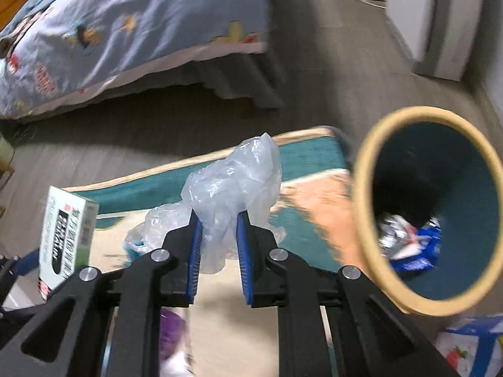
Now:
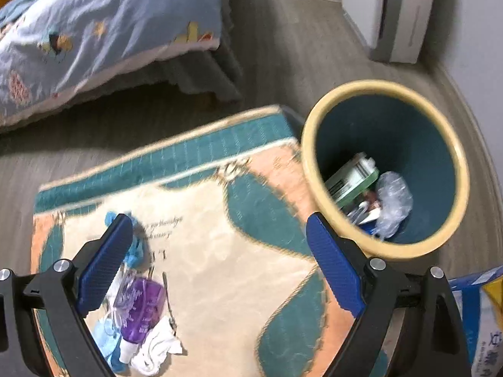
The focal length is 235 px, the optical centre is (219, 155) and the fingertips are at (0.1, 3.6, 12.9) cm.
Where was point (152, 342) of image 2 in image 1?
[165, 374]
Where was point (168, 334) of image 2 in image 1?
[182, 369]
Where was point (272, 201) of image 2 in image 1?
[316, 242]
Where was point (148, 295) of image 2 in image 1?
[165, 330]
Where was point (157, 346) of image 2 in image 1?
out of view
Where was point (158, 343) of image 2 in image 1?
[170, 376]
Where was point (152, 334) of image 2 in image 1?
[167, 367]
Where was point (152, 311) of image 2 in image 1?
[168, 345]
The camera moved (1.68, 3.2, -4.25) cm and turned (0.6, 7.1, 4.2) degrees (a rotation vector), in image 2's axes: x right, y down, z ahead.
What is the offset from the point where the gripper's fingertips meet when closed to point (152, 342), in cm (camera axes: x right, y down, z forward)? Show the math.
Match in image 1: (165, 374)
Lens distortion: too large to triangulate
Estimated depth ≈ 20.6 cm
Right of the camera ≈ -8.1 cm
Down from the camera ≈ 22.5 cm
From the fingertips = (right, down, depth) − fingertips = (-8.1, 22.5, 20.6) − (0.1, 3.6, 12.9) = (-8.2, 18.9, 7.7) cm
Would closing now pinch that exact spot? no
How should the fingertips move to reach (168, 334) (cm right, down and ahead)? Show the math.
Match in image 1: (182, 369)
Lens distortion: too large to triangulate
Estimated depth ≈ 21.2 cm
Right of the camera ≈ -6.0 cm
Down from the camera ≈ 21.2 cm
From the fingertips = (right, down, depth) − fingertips = (-6.0, 21.2, 21.2) − (0.1, 3.6, 12.9) = (-6.1, 17.6, 8.3) cm
Would closing now pinch that exact spot? no
